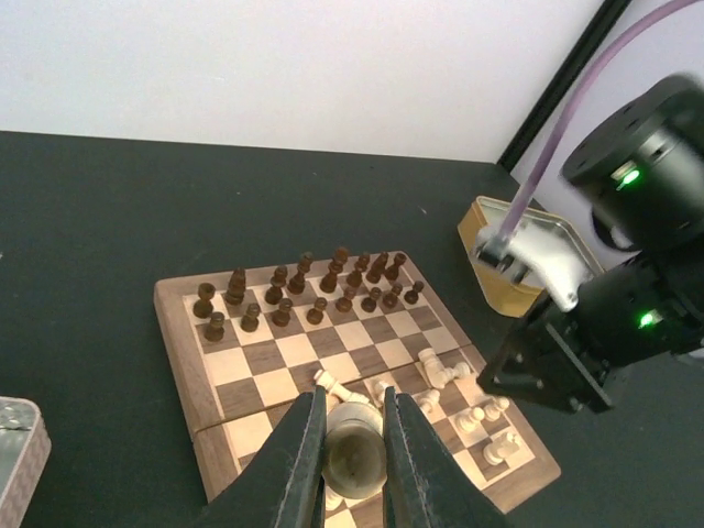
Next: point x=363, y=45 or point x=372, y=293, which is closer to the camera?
point x=372, y=293
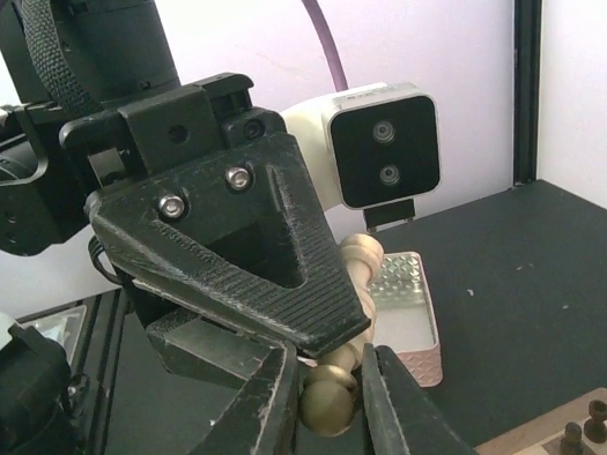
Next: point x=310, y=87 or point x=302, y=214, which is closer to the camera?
point x=302, y=214
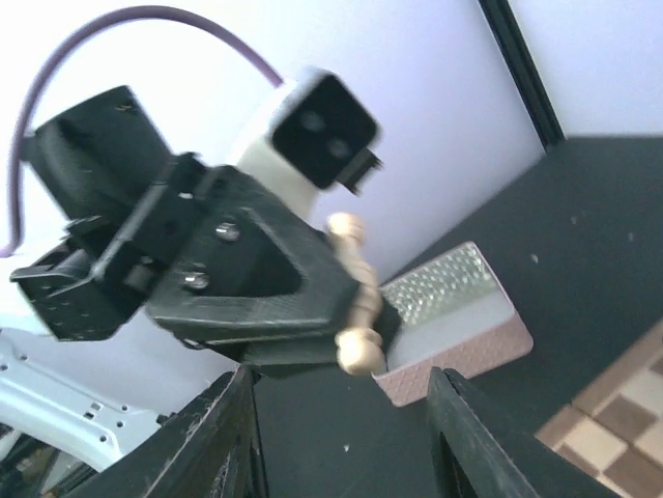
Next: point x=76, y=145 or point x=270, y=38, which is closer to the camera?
point x=76, y=145
